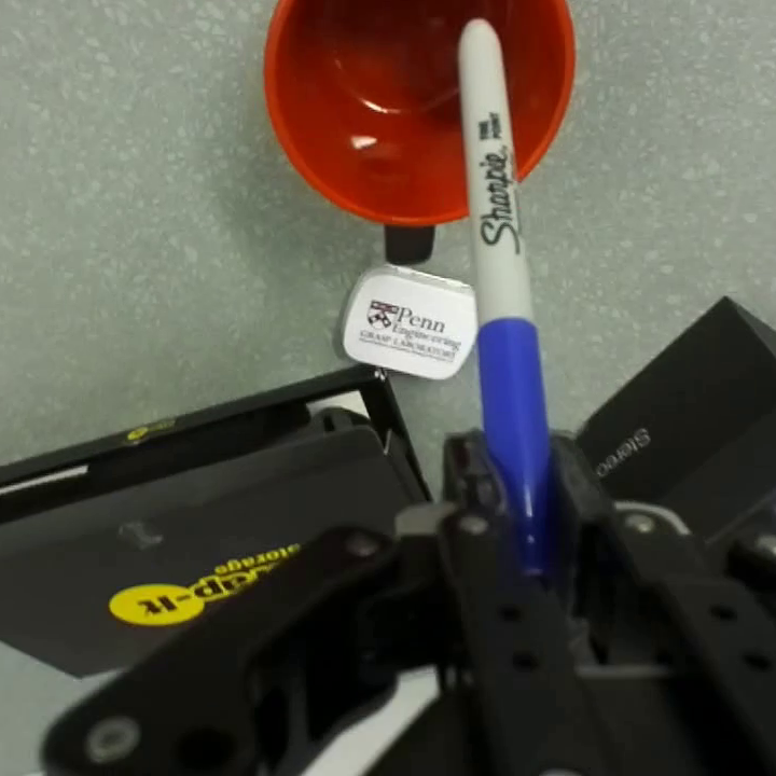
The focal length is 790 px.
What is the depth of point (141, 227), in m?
0.346
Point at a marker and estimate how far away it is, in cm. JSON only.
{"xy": [509, 337], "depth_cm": 17.4}
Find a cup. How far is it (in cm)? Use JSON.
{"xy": [360, 60], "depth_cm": 29.3}
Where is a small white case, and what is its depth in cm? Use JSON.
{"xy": [413, 308], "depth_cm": 35.2}
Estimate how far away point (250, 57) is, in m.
0.304
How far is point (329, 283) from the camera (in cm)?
36.1
